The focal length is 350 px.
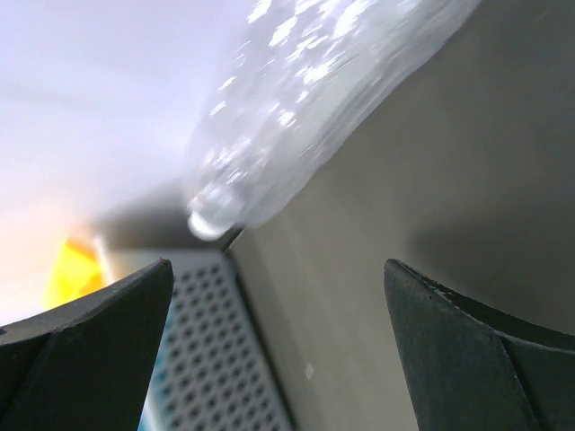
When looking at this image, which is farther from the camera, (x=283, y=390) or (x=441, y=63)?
(x=283, y=390)

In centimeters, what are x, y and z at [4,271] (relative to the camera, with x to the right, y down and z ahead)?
(-23.1, 4.4, 28.5)

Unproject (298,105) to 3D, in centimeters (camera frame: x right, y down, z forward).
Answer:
(0.5, -5.1, 15.8)

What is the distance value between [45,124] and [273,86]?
113 mm

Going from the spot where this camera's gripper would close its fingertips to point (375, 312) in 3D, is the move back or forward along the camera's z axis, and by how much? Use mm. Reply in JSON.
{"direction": "forward", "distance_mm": 25}

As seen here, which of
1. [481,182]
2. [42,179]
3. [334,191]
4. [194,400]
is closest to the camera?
[481,182]

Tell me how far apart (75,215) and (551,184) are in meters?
0.27

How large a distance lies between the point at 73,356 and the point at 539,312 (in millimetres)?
133

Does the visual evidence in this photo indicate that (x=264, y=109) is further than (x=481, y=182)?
Yes

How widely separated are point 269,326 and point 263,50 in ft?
0.66

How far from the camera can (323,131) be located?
0.545 ft

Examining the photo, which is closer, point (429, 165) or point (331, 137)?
point (429, 165)

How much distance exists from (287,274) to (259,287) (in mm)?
50

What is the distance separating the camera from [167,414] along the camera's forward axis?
0.22 metres

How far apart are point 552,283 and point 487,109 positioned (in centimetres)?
5.8

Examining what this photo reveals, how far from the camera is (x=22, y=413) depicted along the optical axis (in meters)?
0.06

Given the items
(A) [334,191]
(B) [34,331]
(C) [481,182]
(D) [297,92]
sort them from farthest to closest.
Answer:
(A) [334,191]
(D) [297,92]
(C) [481,182]
(B) [34,331]

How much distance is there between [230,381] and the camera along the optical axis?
266mm

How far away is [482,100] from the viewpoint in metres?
0.11

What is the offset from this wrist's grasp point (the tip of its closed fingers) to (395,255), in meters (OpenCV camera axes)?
(0.052, -0.004, 0.007)

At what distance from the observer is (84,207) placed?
9.56 inches

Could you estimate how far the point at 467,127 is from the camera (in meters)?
0.12

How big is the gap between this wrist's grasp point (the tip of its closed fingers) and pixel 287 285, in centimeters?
9.4

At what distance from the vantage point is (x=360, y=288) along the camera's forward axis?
7.07 inches

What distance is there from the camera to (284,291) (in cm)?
24.5

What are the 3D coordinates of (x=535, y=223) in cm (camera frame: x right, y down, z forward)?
(7.6, 0.1, 10.7)

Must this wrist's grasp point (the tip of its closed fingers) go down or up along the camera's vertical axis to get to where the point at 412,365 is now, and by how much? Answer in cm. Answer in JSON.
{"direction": "down", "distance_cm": 2.9}
